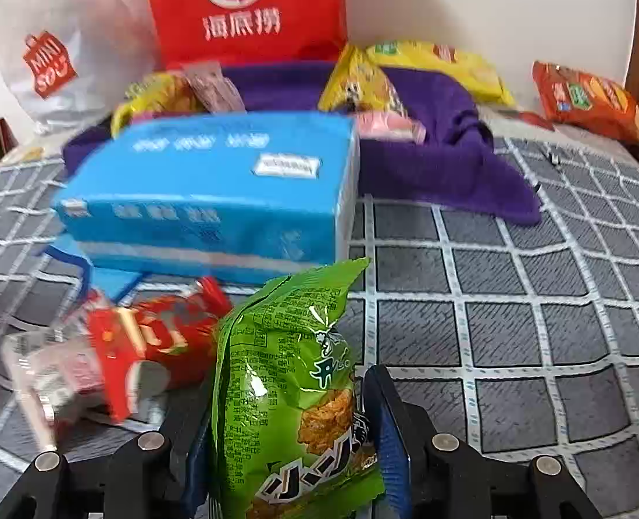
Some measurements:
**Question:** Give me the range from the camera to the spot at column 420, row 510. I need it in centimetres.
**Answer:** About 5.9 centimetres.

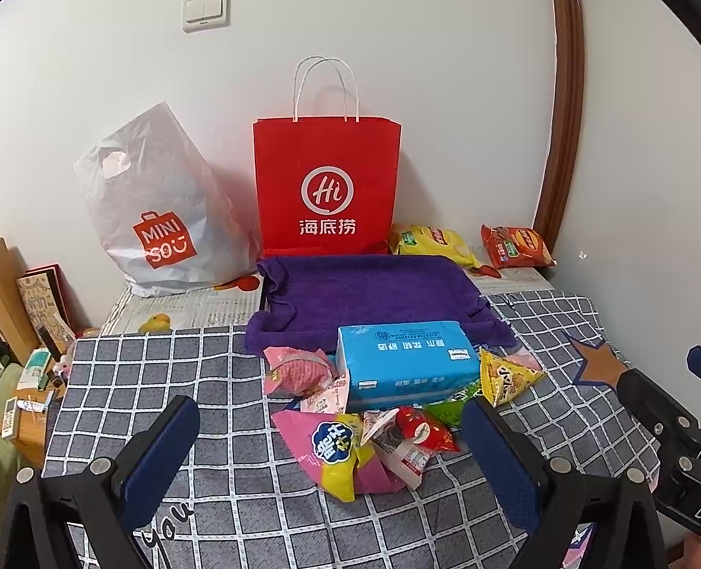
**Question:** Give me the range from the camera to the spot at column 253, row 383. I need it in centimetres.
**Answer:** About 35.1 centimetres.

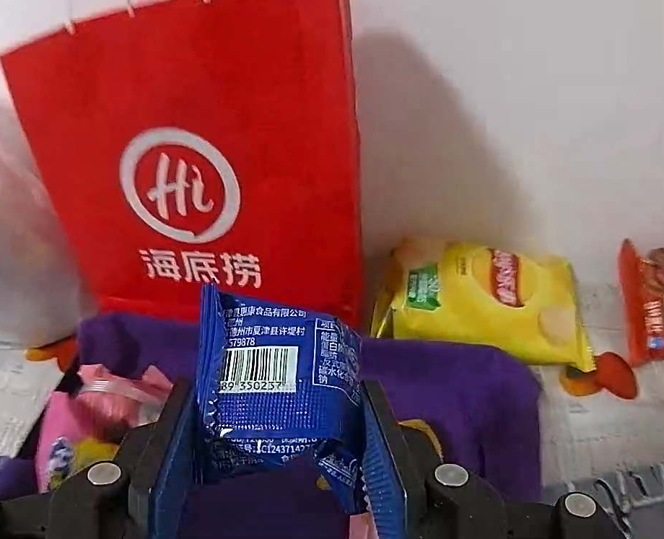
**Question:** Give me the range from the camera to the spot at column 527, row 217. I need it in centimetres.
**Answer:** About 39.3 centimetres.

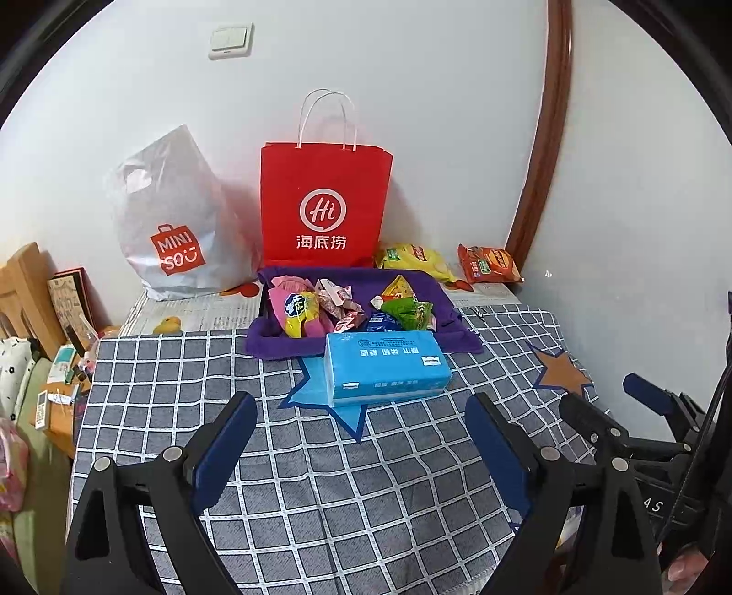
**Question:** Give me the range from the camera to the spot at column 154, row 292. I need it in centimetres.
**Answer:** About 45.3 centimetres.

